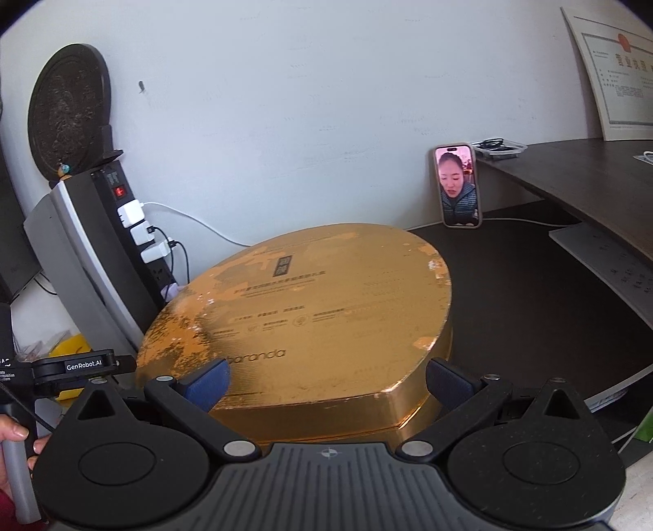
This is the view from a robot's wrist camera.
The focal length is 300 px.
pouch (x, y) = Not in frame
range offset the point at (126, 211) behind the point at (552, 280) (centimetres) = 18.3
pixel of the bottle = No bottle in this image
